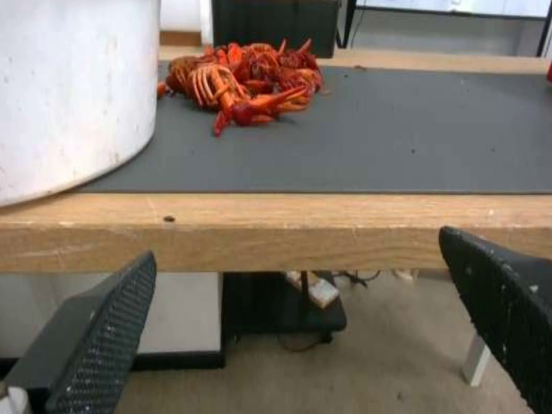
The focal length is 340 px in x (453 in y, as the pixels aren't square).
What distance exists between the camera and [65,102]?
166 mm

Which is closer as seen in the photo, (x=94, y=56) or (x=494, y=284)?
(x=494, y=284)

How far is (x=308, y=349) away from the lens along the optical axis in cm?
117.5

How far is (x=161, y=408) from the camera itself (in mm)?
972

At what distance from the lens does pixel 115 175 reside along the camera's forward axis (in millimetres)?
205

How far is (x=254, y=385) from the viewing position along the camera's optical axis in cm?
104.9

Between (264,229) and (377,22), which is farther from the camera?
(377,22)

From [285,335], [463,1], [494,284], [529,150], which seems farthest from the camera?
[463,1]

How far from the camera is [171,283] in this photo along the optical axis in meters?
0.980

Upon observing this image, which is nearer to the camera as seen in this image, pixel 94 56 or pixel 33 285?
pixel 94 56

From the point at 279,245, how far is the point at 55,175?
0.121 meters

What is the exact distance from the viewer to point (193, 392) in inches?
40.11

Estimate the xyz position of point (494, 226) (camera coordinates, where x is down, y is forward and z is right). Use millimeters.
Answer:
(8, 183, 116)

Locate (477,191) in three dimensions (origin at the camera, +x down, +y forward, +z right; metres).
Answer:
(-0.007, 0.212, 0.124)

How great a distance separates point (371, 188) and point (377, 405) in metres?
0.965

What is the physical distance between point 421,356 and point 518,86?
876mm

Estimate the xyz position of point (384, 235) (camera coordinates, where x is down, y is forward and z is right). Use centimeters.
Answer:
(1.1, 18.1, 5.7)

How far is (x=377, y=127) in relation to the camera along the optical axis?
30.1 centimetres

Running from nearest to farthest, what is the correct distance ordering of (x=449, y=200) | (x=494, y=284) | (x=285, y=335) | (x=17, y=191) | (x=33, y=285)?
(x=494, y=284)
(x=17, y=191)
(x=449, y=200)
(x=33, y=285)
(x=285, y=335)

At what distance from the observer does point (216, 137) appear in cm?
26.4

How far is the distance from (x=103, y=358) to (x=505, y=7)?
331.1 cm

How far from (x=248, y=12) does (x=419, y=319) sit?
1.097 m

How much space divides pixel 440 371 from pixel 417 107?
0.998 m
